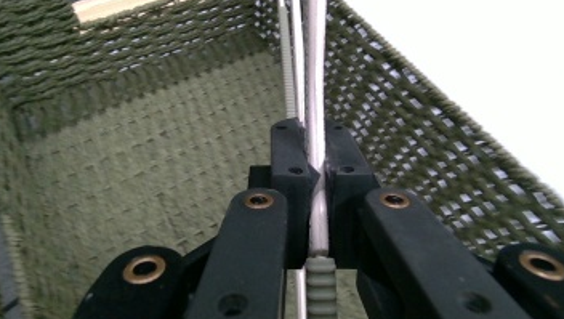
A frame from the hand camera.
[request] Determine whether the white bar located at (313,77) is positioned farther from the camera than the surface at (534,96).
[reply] Nope.
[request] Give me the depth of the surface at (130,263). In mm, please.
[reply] Around 63 mm.
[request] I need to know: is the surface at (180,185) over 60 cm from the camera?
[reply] Nope.
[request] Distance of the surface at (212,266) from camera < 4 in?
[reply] Yep.
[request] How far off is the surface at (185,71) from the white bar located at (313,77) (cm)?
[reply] Somewhere around 29.2 cm.
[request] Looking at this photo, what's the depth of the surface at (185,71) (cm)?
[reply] Roughly 35.2 cm from the viewpoint.
